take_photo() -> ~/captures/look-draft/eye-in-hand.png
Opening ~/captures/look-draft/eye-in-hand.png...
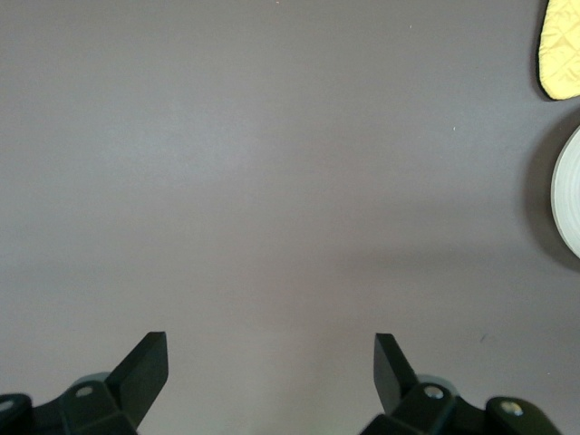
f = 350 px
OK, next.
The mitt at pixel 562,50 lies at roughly 54.5 centimeters from the camera.
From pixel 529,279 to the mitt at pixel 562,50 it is 37.7 centimeters.
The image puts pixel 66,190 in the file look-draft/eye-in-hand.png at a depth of 62.6 centimeters.
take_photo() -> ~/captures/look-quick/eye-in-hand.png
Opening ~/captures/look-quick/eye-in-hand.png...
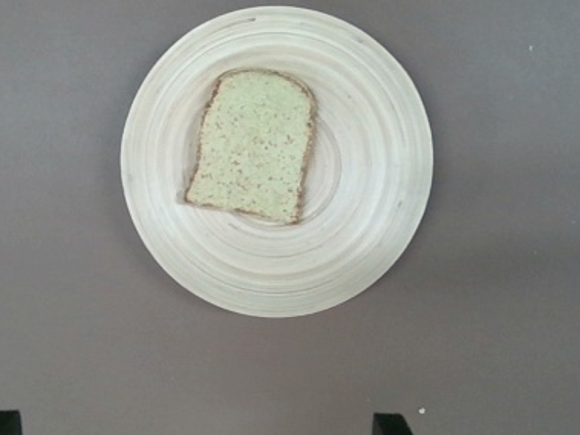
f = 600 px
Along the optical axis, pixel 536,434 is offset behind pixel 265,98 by 9.8 centimeters.
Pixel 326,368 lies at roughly 65.6 centimeters from the camera.
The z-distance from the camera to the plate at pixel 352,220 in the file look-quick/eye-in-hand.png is 61.1 centimeters.
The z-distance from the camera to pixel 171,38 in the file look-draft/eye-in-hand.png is 58.1 centimeters.
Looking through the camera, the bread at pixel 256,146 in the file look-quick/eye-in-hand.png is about 58.6 centimeters away.
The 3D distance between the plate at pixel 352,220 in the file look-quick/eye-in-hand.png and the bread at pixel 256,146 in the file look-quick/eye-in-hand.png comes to 12.3 centimeters.
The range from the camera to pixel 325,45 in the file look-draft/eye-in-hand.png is 57.4 centimeters.
